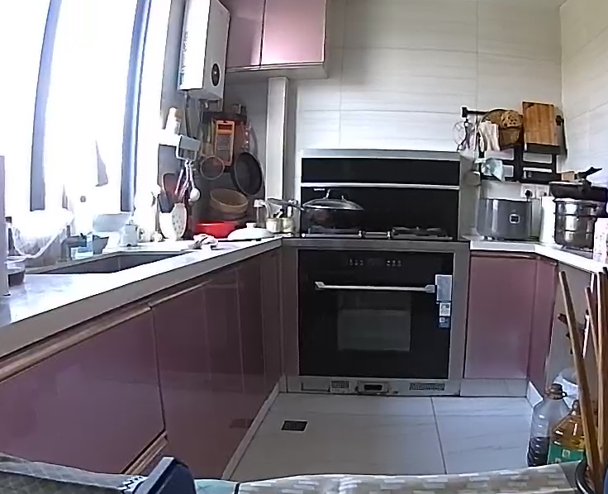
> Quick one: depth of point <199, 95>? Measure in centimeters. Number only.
257
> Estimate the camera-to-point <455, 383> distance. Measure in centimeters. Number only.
235
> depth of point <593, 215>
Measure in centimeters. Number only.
189
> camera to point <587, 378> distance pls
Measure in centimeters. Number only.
26
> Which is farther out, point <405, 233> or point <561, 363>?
point <405, 233>
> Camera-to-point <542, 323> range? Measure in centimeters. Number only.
215
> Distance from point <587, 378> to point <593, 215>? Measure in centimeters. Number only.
194
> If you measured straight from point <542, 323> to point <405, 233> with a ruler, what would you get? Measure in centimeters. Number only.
80
